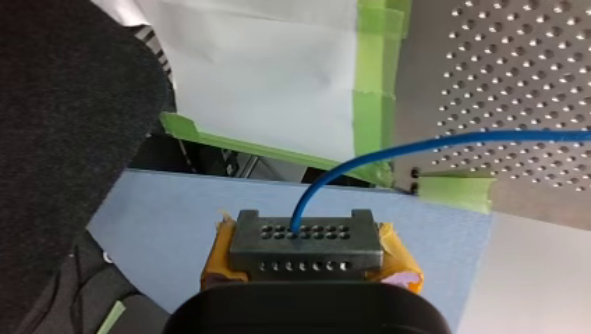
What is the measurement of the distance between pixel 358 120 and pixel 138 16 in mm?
288

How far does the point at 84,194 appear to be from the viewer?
1.508ft

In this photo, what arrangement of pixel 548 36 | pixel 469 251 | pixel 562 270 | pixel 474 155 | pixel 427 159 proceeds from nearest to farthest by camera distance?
pixel 548 36 < pixel 474 155 < pixel 427 159 < pixel 469 251 < pixel 562 270

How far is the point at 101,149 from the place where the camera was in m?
0.474

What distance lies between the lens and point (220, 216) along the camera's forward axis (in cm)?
62.4

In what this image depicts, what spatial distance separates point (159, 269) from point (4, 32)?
492mm

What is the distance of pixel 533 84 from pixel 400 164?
0.561 ft

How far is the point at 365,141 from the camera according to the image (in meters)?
0.482

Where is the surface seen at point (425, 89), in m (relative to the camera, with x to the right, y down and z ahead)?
(0.120, -0.084, 0.395)

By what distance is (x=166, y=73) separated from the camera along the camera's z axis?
55.9cm

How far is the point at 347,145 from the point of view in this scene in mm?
502

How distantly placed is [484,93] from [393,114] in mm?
90

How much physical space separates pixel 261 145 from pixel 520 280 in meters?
0.614

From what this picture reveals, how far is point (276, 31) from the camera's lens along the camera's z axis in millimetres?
414

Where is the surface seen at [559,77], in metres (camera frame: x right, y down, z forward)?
(0.210, -0.082, 0.338)

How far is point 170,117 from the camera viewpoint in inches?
24.05

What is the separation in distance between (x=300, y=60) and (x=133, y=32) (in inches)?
9.11

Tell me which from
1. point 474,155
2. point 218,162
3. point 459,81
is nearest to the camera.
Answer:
point 459,81

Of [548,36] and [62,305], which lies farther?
[62,305]

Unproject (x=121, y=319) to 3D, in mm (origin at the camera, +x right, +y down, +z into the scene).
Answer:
(-370, 297, 889)

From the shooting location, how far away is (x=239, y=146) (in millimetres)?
598

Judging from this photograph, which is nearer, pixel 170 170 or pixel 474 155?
pixel 474 155

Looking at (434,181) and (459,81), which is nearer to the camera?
(459,81)
